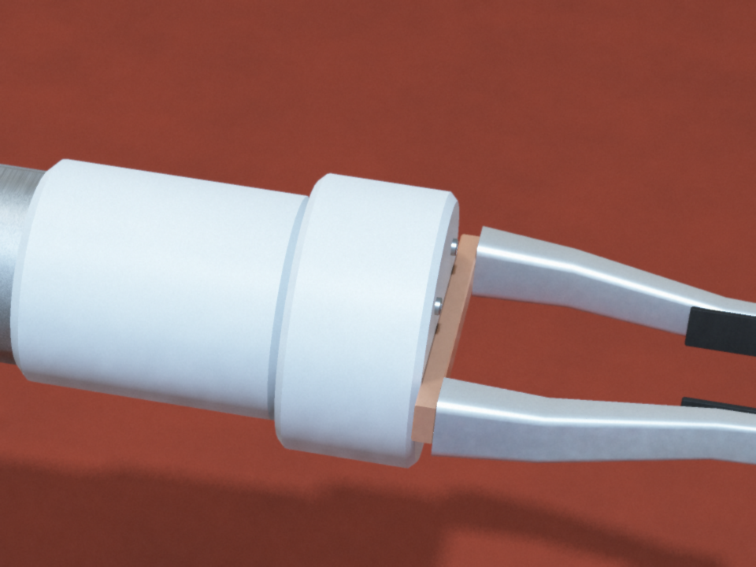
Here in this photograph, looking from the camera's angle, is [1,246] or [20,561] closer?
[1,246]

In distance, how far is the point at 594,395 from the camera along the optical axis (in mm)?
1020

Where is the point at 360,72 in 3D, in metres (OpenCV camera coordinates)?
(-0.009, -0.106, 1.261)

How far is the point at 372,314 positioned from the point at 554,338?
0.402 meters

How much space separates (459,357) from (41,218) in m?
0.386

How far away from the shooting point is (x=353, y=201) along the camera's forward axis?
67.8cm

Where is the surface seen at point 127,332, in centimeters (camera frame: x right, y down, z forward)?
(-6.8, 1.3, 67.7)

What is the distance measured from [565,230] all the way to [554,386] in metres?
0.127

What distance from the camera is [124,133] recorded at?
119.9cm

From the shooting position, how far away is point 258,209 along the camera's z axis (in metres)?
0.684

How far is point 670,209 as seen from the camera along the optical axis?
45.32 inches

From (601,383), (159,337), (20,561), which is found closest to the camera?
(159,337)

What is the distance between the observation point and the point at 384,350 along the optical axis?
2.168 ft

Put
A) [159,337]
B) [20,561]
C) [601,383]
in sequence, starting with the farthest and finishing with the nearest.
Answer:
[601,383] → [20,561] → [159,337]

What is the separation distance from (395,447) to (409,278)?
4.8 centimetres

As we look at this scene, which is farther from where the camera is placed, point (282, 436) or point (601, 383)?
point (601, 383)

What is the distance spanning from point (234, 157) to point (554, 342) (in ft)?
0.688

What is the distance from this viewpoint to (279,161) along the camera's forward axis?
1180 mm

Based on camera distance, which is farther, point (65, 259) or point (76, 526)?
point (76, 526)

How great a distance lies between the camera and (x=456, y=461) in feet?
3.209

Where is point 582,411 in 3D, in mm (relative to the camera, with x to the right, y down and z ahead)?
(53, 33, 655)

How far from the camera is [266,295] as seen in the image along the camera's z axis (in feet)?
2.201

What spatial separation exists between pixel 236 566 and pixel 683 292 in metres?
0.266
